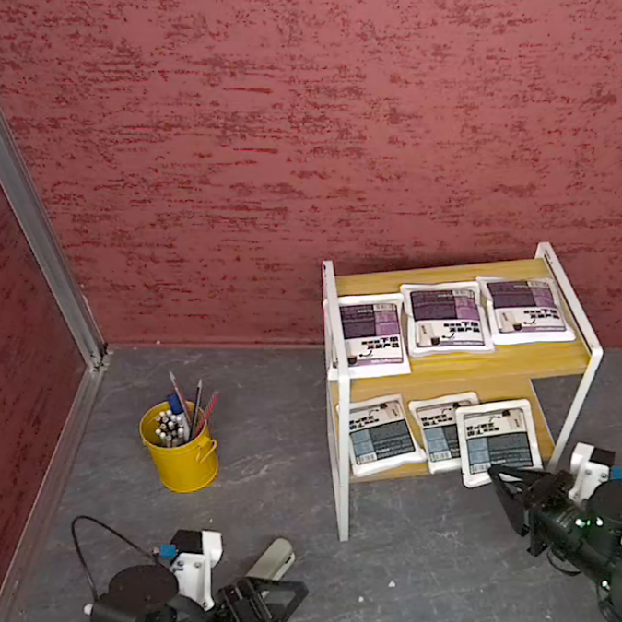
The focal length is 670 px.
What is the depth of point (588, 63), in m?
0.869
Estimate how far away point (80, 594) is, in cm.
93.0
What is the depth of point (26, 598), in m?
0.949
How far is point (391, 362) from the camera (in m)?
0.746
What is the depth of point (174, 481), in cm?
104.3
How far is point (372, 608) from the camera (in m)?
0.920
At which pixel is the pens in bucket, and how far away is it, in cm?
(180, 421), 100.0 cm
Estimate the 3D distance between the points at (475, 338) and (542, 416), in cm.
21.6
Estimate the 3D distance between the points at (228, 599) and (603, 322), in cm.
88.2
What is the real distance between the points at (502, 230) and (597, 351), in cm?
40.4
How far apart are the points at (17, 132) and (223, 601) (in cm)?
75.3
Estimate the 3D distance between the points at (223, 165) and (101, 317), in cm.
41.3
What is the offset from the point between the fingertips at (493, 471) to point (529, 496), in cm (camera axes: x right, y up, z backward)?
2.3, -1.8, 10.2
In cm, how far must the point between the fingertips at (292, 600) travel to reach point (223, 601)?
10.8
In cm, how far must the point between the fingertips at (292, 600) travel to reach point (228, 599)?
10.8
